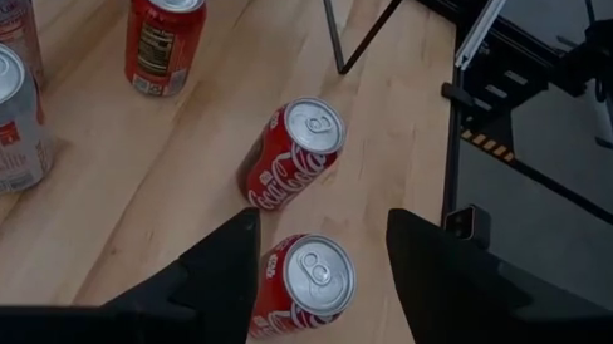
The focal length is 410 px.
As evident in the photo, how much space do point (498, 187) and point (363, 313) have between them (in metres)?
1.72

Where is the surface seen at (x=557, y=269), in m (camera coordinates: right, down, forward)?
(1.101, 0.428, 1.843)

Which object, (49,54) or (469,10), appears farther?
(469,10)

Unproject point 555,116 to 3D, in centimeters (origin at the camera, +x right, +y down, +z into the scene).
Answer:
(147.1, -33.2, 244.5)

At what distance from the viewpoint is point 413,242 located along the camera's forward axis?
90mm

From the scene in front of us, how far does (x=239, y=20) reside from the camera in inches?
20.32

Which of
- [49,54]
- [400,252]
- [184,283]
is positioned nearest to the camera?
[184,283]

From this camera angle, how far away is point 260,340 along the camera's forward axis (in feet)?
1.19

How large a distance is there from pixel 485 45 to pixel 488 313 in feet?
2.56

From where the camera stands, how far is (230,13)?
51.5 cm

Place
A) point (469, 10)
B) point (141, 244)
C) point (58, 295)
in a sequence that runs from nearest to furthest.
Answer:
point (58, 295) → point (141, 244) → point (469, 10)

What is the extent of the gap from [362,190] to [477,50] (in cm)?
44.1

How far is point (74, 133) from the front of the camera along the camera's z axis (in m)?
0.37

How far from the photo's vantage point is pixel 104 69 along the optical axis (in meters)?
0.41

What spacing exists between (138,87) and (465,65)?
518mm

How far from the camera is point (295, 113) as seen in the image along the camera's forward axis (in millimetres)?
330

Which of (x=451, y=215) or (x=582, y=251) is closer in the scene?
(x=451, y=215)

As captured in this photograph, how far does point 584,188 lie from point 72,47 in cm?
252.4

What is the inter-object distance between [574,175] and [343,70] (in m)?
2.21

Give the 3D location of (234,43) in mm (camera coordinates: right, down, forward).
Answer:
(-90, -160, 496)

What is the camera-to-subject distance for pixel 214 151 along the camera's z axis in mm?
422

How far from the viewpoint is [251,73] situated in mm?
487

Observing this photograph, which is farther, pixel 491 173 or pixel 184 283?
pixel 491 173
